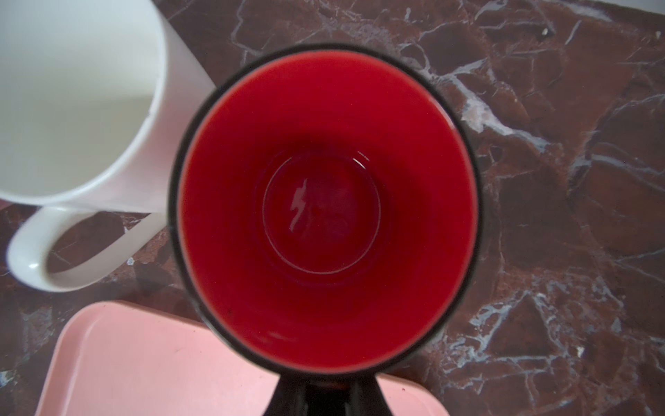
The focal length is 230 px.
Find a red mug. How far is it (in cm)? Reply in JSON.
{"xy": [324, 195], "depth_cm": 13.4}
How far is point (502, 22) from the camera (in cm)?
17.9
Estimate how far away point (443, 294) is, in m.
0.07
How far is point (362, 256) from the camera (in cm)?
13.0
